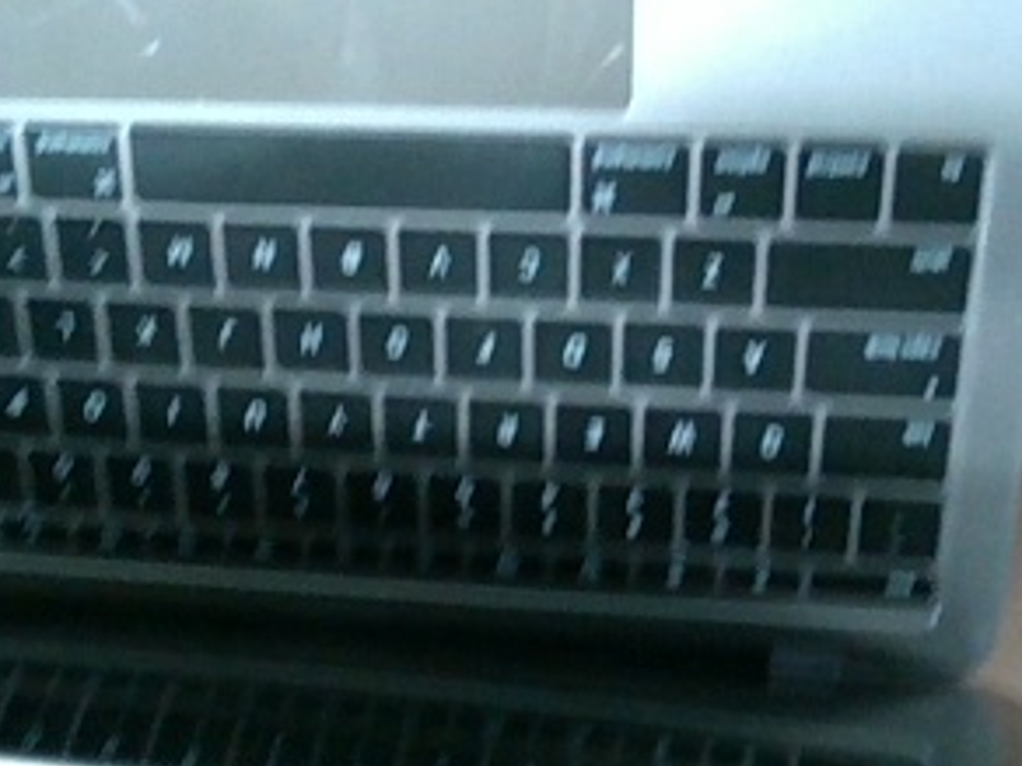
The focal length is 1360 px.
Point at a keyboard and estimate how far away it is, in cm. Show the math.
Pixel: (645, 369)
Endpoints: (331, 570), (343, 129)
Apparent size = √((343 - 331)² + (570 - 129)²) = 441 px
Physical size ≈ 10.1 cm
Depth = focal length × physical size / apparent size = 1360 × 10.1 / 441 = 31.1 cm
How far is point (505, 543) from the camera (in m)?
0.304
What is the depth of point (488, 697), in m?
0.305
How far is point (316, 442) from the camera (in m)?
0.301
